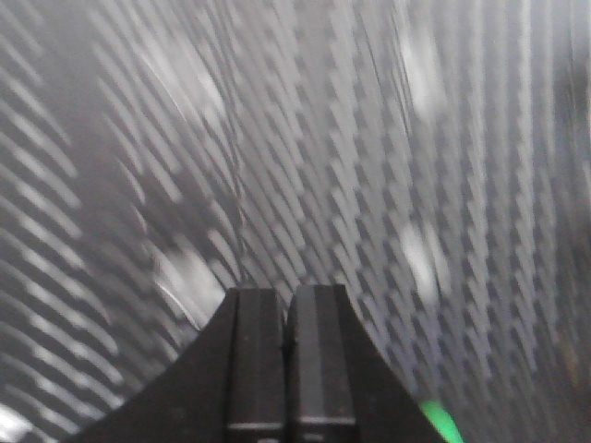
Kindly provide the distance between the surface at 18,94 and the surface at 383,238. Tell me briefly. distance from the surface at 18,94 to the surface at 383,238 is roughly 0.198 m
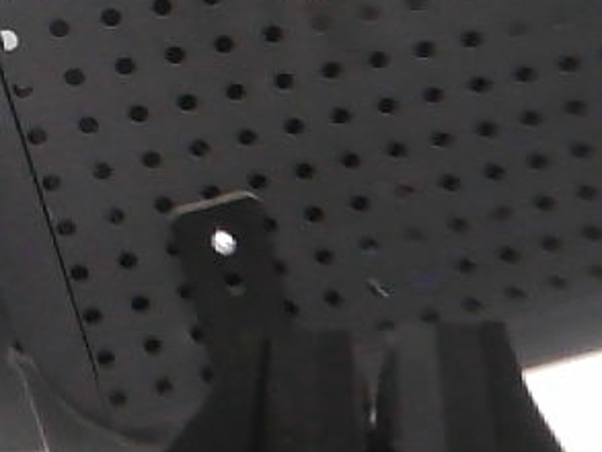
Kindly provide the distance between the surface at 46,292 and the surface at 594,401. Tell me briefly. distance from the surface at 46,292 to the surface at 594,401 is roughly 0.189 m
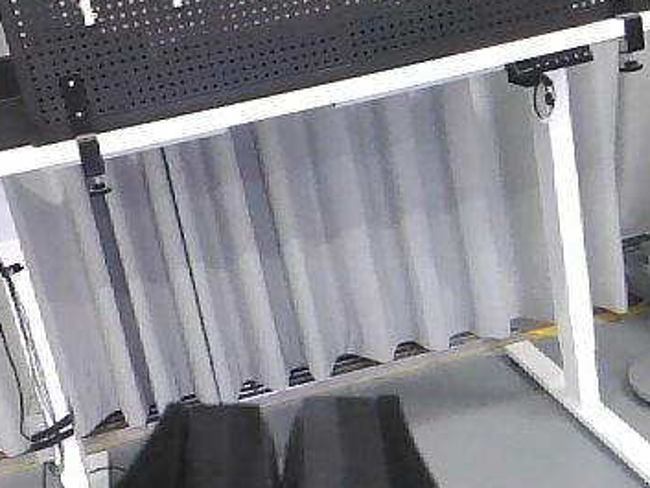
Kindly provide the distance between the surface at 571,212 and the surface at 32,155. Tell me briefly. distance from the surface at 571,212 to the surface at 32,155 is roughly 1.037 m
